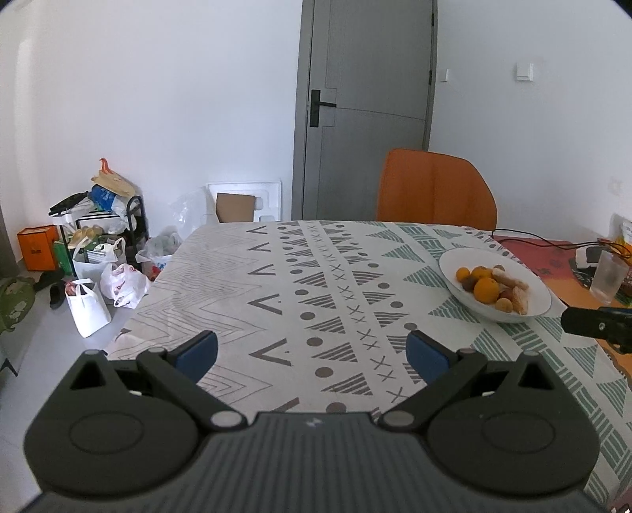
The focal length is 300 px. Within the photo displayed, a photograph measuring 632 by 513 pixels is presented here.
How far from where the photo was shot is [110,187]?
1.466m

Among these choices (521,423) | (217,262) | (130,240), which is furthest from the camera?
(130,240)

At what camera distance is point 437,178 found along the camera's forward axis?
3.077 ft

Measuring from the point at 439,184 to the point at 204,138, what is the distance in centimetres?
137.4

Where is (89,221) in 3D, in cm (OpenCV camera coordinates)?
(-150.7, -28.2, 153.8)

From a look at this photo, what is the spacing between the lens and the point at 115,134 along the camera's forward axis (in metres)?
1.451

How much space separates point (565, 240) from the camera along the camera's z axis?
28.93 inches

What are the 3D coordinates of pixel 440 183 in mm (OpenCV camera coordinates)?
(442, -282, 939)

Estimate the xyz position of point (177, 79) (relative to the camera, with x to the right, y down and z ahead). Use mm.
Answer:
(-830, -1115, 1378)

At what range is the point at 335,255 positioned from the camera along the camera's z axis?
509 millimetres

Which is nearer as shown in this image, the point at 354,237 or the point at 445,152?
the point at 354,237

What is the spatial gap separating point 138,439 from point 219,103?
1.842 meters

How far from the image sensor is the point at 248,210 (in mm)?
1787

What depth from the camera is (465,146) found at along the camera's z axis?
1391mm

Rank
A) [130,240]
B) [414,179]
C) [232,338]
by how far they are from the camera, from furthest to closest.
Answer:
[130,240] → [414,179] → [232,338]

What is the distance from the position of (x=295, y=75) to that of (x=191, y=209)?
1.012 meters

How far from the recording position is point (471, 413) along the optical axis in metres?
0.056

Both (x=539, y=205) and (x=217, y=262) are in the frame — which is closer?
(x=217, y=262)

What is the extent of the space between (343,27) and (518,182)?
4.403 ft

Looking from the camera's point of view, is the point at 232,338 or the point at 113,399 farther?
the point at 232,338

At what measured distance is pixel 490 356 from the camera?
0.305 m

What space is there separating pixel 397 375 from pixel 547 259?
61.6cm

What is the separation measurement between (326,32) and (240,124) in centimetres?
78.6
